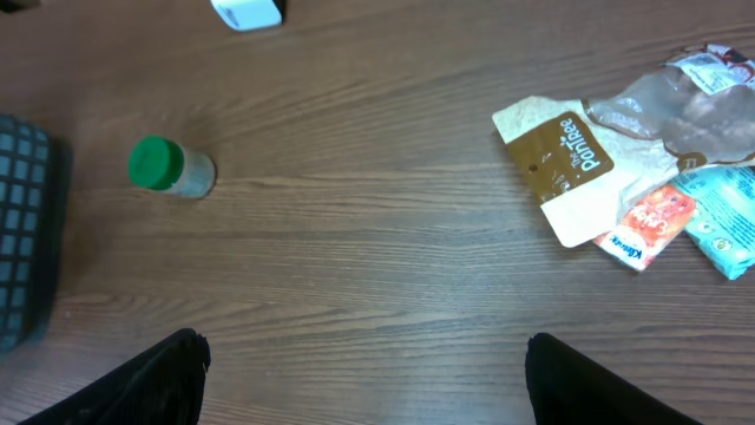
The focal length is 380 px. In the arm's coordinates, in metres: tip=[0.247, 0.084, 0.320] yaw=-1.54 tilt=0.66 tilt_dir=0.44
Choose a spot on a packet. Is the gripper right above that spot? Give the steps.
Packet: at (598, 151)
Where the gripper would land: (465, 294)
Error right in the picture ≈ 0.118 m
Error up in the picture ≈ 0.122 m
Picture right, in the arm's axes = (cos(yaw), sin(yaw)) = (cos(-1.54), sin(-1.54)) = (0.031, -1.000)
Picture up, in the arm's axes = (-sin(yaw), cos(yaw)) = (1.000, 0.031)
Move = error right × picture right + error up × picture up = 0.118 × (0.031, -1.000) + 0.122 × (1.000, 0.031) = (0.126, -0.114) m
Target = tip + move = (0.247, 0.084) + (0.126, -0.114) = (0.373, -0.030) m
Length of the move = √(0.126² + (-0.114)²) = 0.170 m
Lined up (within 0.02 m)? 0.170 ≥ 0.02, so no
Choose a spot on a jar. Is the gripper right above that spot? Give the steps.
Jar: at (171, 170)
Where the gripper would land: (465, 294)
Error right in the picture ≈ -0.336 m
Error up in the picture ≈ 0.139 m
Picture right, in the arm's axes = (cos(yaw), sin(yaw)) = (cos(-1.54), sin(-1.54)) = (0.031, -1.000)
Picture up, in the arm's axes = (-sin(yaw), cos(yaw)) = (1.000, 0.031)
Move = error right × picture right + error up × picture up = -0.336 × (0.031, -1.000) + 0.139 × (1.000, 0.031) = (0.129, 0.340) m
Target = tip + move = (0.247, 0.084) + (0.129, 0.340) = (0.376, 0.424) m
Length of the move = √(0.129² + 0.340²) = 0.364 m
Lined up (within 0.02 m)? 0.364 ≥ 0.02, so no
